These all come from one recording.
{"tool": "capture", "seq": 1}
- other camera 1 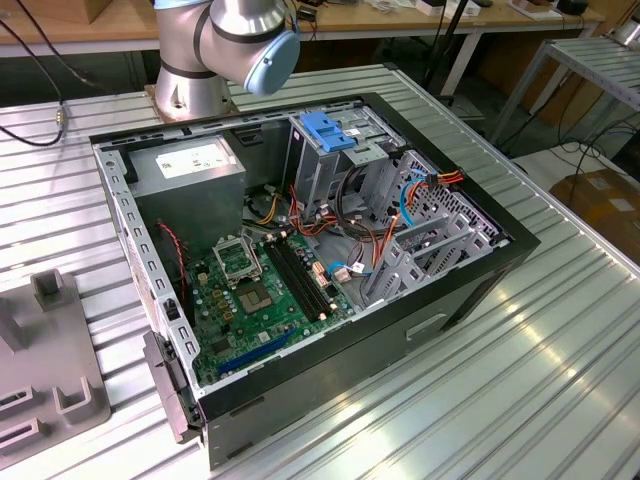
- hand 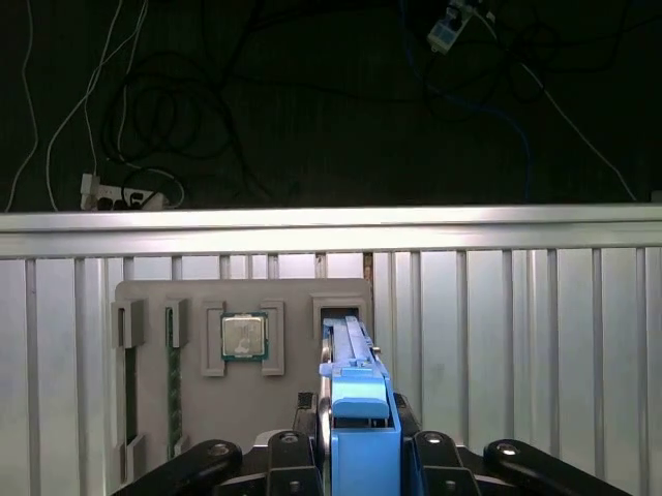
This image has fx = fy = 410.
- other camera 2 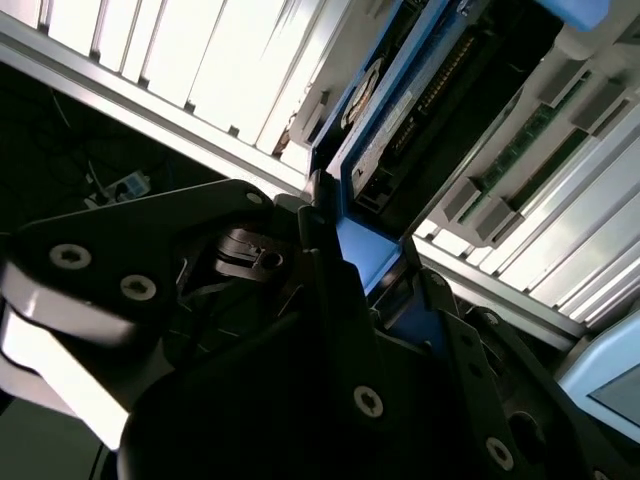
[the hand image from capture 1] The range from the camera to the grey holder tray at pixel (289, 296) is 0.334 metres.
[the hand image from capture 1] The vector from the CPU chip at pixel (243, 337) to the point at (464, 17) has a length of 1.226 metres.
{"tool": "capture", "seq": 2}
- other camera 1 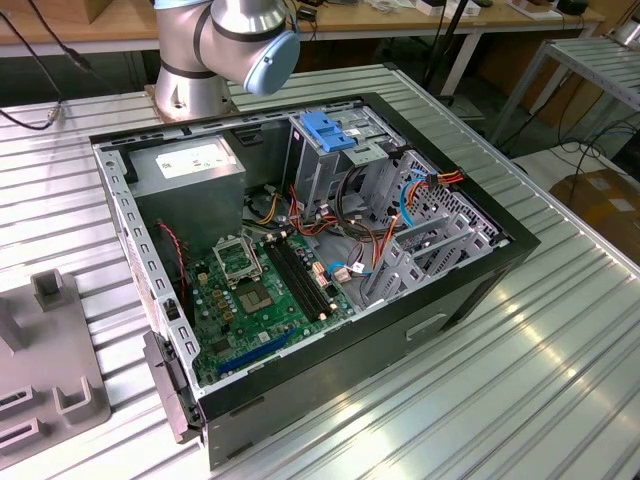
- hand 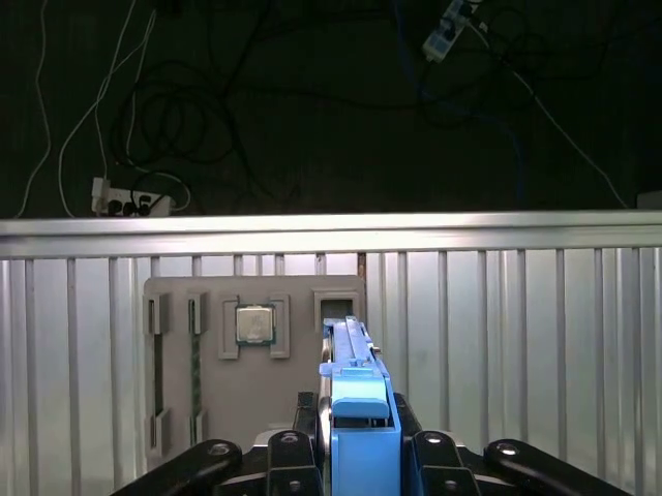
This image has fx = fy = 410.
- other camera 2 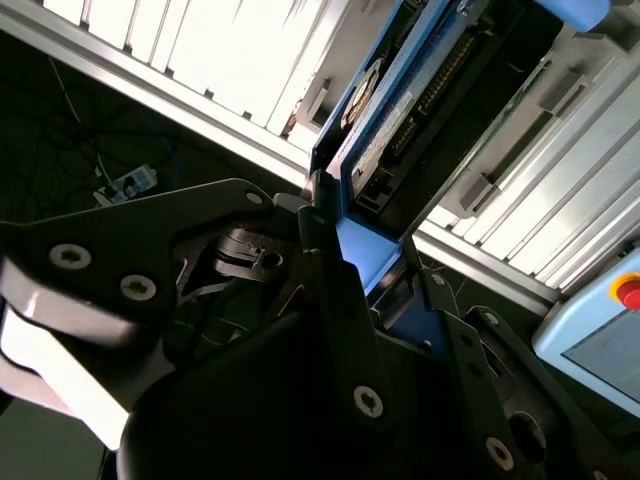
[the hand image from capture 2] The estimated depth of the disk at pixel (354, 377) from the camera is 0.142 metres.
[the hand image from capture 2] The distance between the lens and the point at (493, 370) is 0.405 metres.
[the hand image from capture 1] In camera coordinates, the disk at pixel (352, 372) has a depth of 0.146 metres.
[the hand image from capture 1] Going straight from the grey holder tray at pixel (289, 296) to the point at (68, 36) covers 1.289 metres.
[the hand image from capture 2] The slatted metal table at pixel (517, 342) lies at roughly 0.406 metres from the camera.
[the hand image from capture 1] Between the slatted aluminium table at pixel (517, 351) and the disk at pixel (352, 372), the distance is 0.259 metres.
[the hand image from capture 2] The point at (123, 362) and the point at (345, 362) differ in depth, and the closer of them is the point at (345, 362).
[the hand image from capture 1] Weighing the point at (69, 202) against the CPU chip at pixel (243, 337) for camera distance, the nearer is the CPU chip at pixel (243, 337).
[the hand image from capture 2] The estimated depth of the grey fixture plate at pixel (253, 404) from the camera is 0.388 metres.
